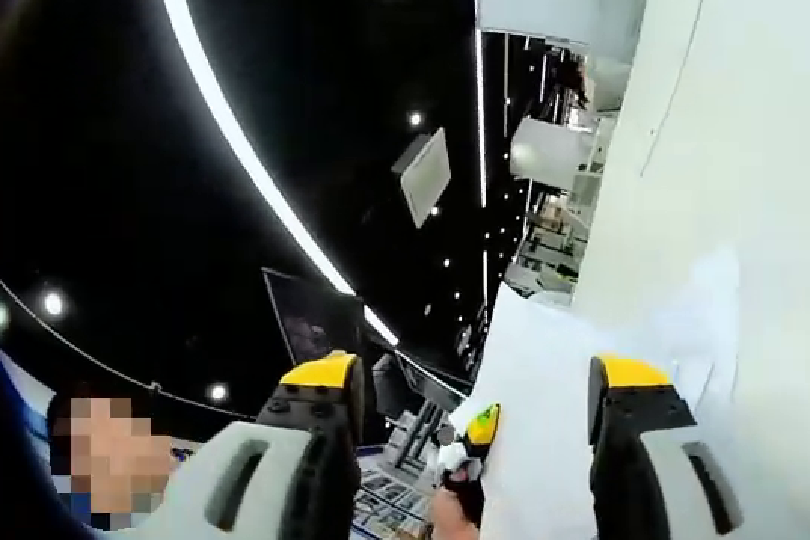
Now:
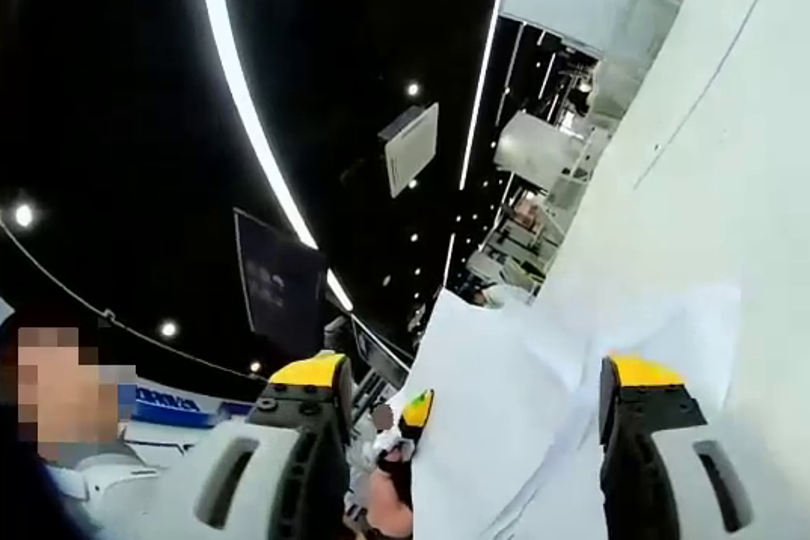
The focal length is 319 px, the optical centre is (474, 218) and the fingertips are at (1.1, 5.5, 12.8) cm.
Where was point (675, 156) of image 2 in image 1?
[670, 136]
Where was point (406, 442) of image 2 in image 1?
[472, 461]
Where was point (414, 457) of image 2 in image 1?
[482, 476]
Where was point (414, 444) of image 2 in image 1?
[480, 462]
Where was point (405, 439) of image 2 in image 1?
[470, 458]
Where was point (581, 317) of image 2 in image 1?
[615, 309]
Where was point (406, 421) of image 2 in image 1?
[471, 440]
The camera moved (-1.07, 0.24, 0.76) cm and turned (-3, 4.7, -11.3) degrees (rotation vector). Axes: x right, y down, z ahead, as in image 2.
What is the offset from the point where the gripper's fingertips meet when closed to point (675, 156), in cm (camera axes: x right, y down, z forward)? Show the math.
Same point in image 1: (670, 136)
Lens distortion: too large to triangulate
Depth: about 25.2 cm
Right of the camera: about 18.8 cm
Down from the camera: about -5.9 cm
From the fingertips = (right, down, depth) - fingertips = (18.8, -5.9, 25.2) - (1.1, 5.5, 12.8) = (17.7, -11.4, 12.4) cm
Between the fingers? no
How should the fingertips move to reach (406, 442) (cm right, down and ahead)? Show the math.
Same point in image 1: (472, 461)
Lens distortion: too large to triangulate
Depth: about 28.1 cm
Right of the camera: about -7.5 cm
Down from the camera: about 24.7 cm
From the fingertips = (right, down, depth) - fingertips = (-7.5, 24.7, 28.1) - (1.1, 5.5, 12.8) = (-8.6, 19.2, 15.3) cm
Between the fingers? no
